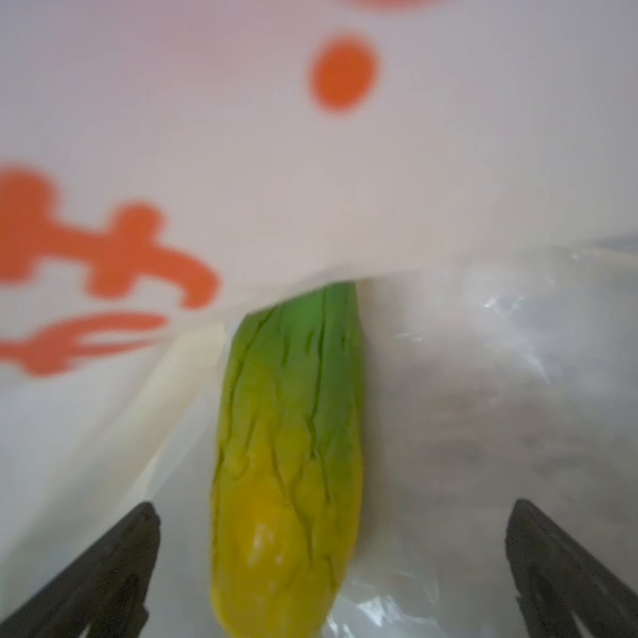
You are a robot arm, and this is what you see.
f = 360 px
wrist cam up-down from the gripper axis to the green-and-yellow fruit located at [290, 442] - 5 millimetres up
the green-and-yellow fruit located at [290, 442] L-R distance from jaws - 12 millimetres to the left
